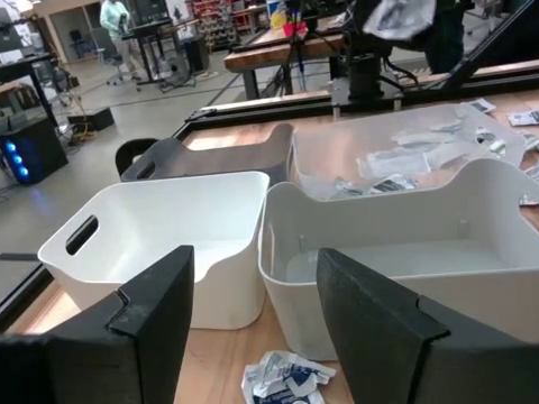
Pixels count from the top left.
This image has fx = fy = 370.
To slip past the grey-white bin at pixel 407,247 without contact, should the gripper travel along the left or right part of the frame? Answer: Left.
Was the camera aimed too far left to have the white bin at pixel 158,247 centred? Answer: No.
